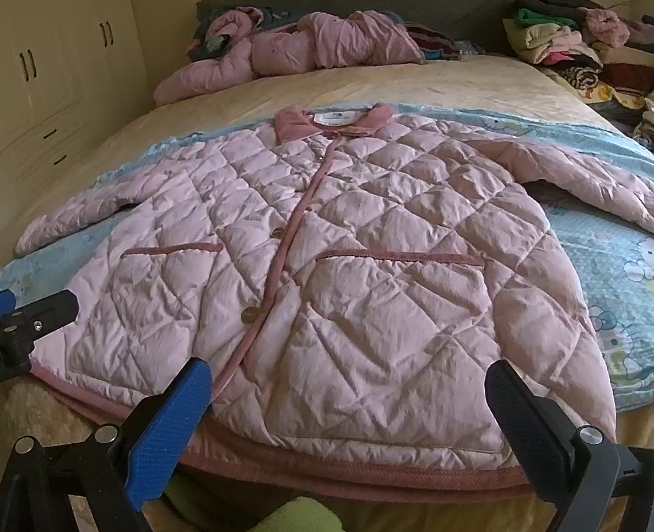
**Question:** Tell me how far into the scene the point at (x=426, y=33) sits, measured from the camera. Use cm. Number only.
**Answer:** 128.5

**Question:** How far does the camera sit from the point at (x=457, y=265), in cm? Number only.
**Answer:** 26.2

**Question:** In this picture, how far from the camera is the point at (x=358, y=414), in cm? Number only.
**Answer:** 18.3

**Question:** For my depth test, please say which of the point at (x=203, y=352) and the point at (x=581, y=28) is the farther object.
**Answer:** point at (x=581, y=28)

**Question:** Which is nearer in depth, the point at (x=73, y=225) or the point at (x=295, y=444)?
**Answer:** point at (x=295, y=444)

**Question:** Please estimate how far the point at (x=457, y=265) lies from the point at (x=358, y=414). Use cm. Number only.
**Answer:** 14.7

